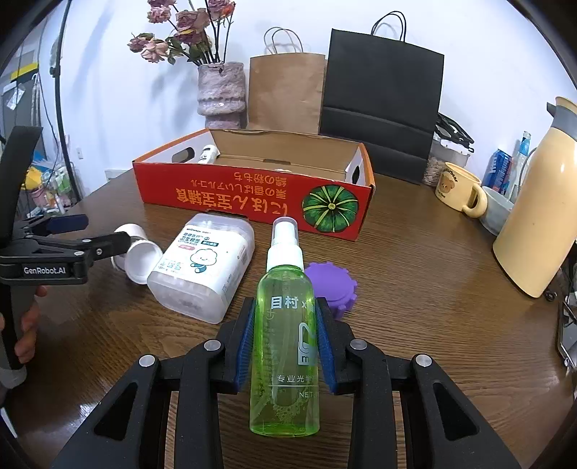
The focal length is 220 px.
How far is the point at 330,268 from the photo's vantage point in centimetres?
18.5

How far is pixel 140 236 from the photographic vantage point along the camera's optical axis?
0.586ft

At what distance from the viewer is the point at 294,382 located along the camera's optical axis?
0.259 ft

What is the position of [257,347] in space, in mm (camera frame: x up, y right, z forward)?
(-46, -12, 92)

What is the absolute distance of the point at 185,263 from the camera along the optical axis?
14.7cm

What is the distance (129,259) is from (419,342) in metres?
0.260

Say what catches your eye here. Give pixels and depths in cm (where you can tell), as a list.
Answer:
- yellow mug (458,188): 32.6 cm
- brown paper bag (284,90): 44.0 cm
- green spray bottle (283,360): 8.4 cm
- cream jug (533,224)

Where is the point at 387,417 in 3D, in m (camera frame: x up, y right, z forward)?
(-0.045, 0.027, 0.040)

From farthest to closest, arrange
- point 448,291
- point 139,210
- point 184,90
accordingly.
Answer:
point 184,90
point 139,210
point 448,291

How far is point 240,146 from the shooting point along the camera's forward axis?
1.414 feet

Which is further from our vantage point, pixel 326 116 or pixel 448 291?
pixel 326 116

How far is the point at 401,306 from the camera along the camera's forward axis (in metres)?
0.176

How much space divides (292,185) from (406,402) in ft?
0.668

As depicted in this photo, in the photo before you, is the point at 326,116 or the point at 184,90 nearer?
the point at 326,116

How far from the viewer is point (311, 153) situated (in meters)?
0.403

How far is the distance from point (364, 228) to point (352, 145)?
0.640ft

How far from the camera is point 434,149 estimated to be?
378mm

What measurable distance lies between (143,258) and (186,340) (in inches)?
3.37
